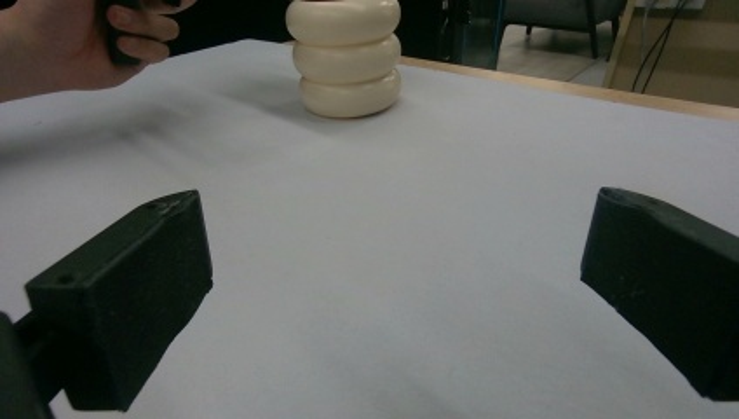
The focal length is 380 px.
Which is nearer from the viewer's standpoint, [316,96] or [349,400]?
[349,400]

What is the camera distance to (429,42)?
4.926 ft

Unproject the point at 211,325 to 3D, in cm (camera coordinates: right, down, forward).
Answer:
(-7.1, 5.3, 17.2)

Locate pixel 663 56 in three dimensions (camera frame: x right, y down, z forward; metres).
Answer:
(0.916, -0.473, 1.170)

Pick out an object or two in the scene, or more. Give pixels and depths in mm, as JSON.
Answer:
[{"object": "cream ribbed holder", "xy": [347, 58], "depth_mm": 324}]

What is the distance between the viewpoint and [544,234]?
20.9cm

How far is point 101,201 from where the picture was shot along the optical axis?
0.866ft

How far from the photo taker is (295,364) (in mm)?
153

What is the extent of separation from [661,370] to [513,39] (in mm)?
3975

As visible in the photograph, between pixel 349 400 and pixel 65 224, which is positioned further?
pixel 65 224

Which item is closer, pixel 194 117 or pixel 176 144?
pixel 176 144

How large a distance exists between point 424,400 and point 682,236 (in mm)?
103

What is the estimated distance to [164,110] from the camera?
406 millimetres

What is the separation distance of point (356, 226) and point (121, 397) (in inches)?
6.68

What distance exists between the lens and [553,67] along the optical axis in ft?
9.052

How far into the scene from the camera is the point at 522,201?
23.6cm

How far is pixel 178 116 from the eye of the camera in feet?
1.284

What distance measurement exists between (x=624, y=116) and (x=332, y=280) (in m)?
0.303
